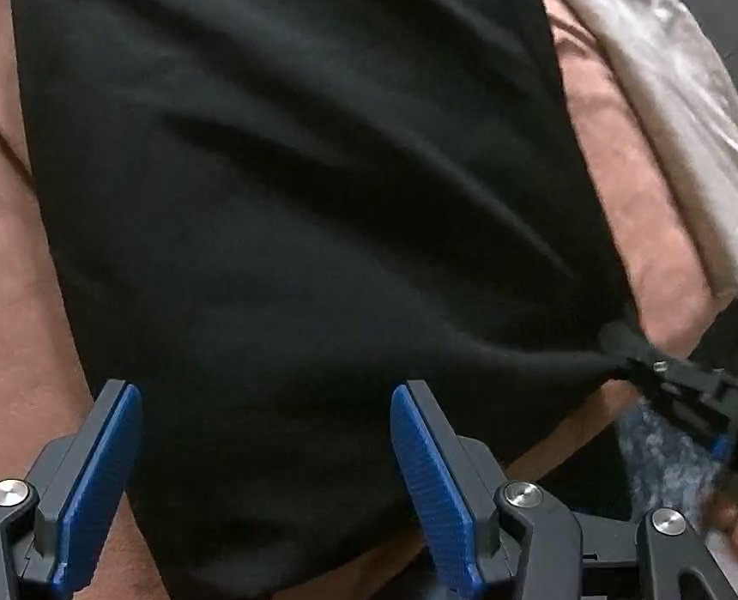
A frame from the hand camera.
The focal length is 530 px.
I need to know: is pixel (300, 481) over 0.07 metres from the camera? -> Yes
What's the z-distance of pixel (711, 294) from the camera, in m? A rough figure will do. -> Around 0.40 metres
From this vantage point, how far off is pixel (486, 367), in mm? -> Around 185 millimetres
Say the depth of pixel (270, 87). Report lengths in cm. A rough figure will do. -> Around 16 centimetres
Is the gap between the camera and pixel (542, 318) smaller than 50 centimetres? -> Yes
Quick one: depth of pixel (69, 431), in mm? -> Around 141 millimetres
